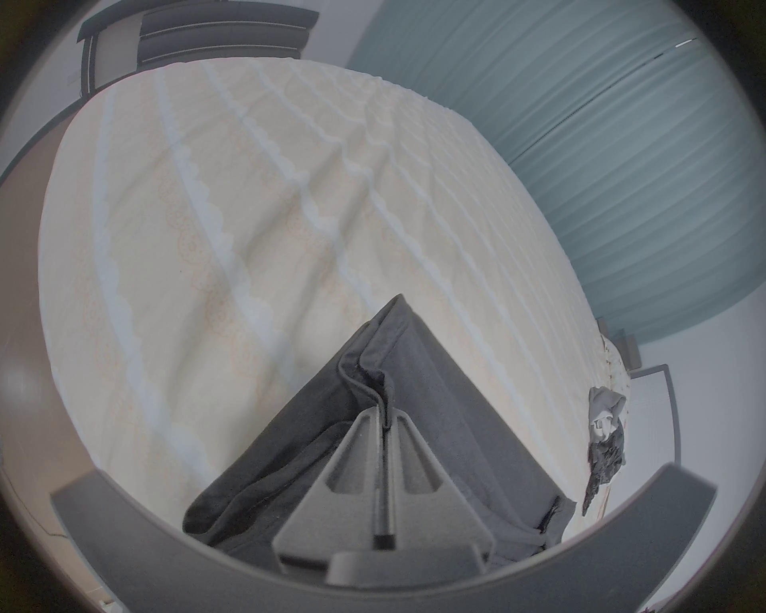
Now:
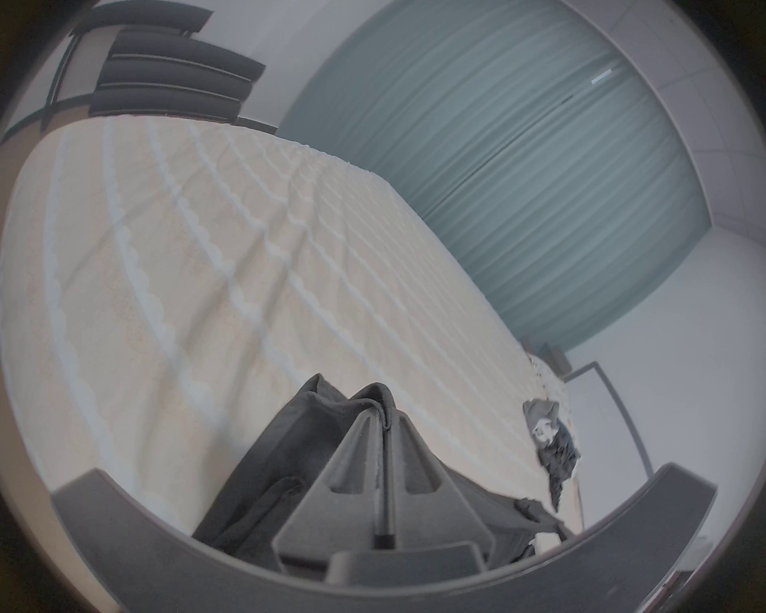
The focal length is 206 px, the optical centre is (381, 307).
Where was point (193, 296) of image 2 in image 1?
[259, 205]
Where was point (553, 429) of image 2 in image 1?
[612, 425]
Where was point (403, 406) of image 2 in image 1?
[483, 361]
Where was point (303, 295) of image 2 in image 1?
[386, 217]
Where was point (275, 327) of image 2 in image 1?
[353, 246]
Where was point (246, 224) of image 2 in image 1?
[320, 140]
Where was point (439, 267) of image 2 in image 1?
[527, 218]
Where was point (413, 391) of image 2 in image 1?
[495, 346]
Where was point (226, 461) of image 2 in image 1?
[277, 394]
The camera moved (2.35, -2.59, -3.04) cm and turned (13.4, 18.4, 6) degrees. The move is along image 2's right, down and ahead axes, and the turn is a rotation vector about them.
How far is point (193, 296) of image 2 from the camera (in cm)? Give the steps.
In image 1: (259, 205)
Lens distortion: too large to triangulate
Depth ≈ 13.4 cm
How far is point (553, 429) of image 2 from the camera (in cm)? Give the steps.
In image 1: (612, 425)
Lens distortion: too large to triangulate
Depth ≈ 49.9 cm
